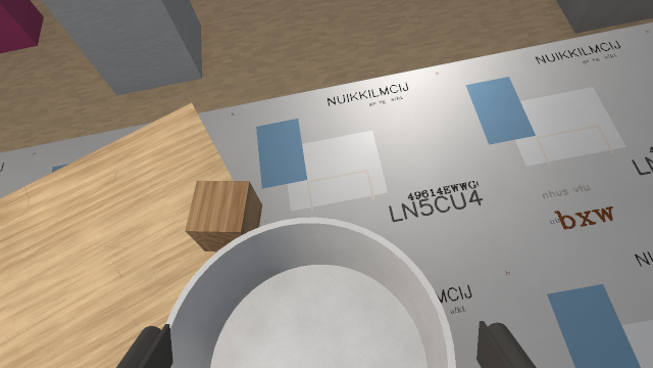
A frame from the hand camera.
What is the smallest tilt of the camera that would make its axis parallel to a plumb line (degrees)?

30

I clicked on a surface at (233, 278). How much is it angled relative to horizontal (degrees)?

84

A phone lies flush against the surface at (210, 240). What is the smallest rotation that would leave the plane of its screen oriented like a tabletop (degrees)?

90

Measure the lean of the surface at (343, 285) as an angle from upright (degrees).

90

